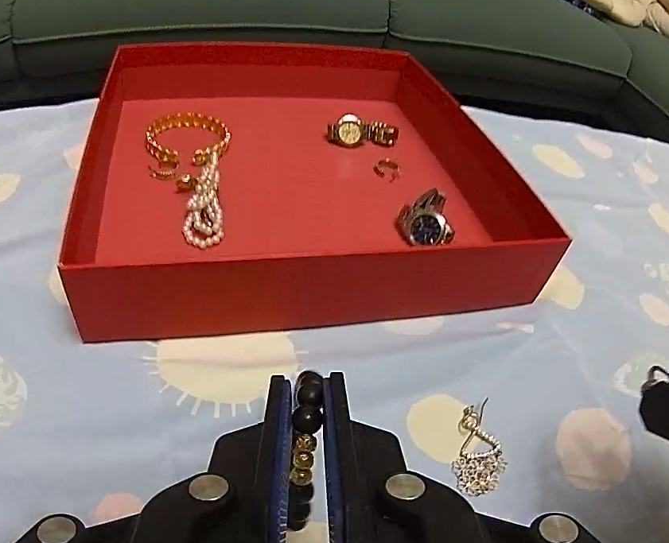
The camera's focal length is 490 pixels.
Prompt: nearer the camera? pixel [585, 295] or pixel [608, 105]
Tell me briefly.
Response: The nearer to the camera, of pixel [585, 295] and pixel [608, 105], is pixel [585, 295].

Prompt: nearer the camera? pixel [276, 217] or pixel [429, 129]
Tell me briefly.
Response: The nearer to the camera, of pixel [276, 217] and pixel [429, 129], is pixel [276, 217].

Prompt: nearer the camera? pixel [358, 341] or pixel [373, 11]
Tell me briefly.
Response: The nearer to the camera, of pixel [358, 341] and pixel [373, 11], is pixel [358, 341].

Prompt: Guess how far pixel [227, 300] is from the lens. (Unit: mm) Tell me briefly.
Response: Pixel [227, 300] has a depth from the camera of 199 mm.

Prompt: Tell me the distance between pixel [585, 295] and pixel [227, 300]. (Unit: mm) Tell me briefly.
Response: Pixel [227, 300] lies at a distance from pixel [585, 295] of about 215 mm.

